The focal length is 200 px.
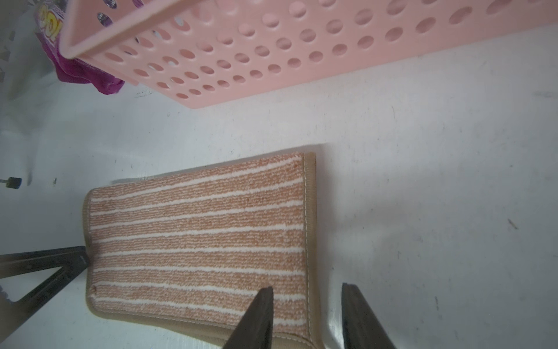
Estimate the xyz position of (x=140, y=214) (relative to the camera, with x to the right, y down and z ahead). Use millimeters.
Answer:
(-140, 33, 189)

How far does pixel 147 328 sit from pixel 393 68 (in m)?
0.268

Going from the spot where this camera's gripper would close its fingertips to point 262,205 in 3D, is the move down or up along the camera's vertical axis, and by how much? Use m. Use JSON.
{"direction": "up", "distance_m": 0.033}

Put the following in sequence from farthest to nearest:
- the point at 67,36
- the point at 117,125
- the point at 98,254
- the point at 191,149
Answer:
the point at 117,125 > the point at 98,254 > the point at 191,149 > the point at 67,36

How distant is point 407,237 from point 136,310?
0.223 meters

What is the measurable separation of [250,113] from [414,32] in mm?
115

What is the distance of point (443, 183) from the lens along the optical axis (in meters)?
0.108

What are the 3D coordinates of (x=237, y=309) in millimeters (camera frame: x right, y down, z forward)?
(-33, 85, 136)

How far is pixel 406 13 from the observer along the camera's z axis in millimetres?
94

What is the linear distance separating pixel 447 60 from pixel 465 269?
4.32 inches

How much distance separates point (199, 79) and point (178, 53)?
23mm

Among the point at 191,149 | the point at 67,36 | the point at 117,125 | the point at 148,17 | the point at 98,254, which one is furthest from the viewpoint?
the point at 117,125

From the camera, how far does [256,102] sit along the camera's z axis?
16.1 cm

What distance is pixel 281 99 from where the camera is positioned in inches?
6.00

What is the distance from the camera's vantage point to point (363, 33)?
10.5 cm

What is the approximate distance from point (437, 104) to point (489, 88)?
2.4 centimetres

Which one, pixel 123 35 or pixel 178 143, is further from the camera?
pixel 178 143

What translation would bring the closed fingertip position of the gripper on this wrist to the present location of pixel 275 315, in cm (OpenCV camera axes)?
(-1.1, 3.0, 2.9)

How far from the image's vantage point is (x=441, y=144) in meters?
0.111

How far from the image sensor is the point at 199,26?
102 mm

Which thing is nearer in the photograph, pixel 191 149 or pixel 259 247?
pixel 259 247

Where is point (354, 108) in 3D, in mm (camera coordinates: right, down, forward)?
(47, -44, 131)

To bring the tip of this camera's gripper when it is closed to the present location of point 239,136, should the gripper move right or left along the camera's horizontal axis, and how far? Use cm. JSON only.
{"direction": "left", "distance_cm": 4.3}

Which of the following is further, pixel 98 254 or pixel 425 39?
pixel 98 254

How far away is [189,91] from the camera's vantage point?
0.511 feet

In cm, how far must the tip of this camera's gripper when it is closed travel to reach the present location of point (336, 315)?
4.3

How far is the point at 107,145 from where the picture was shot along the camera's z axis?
23.4cm
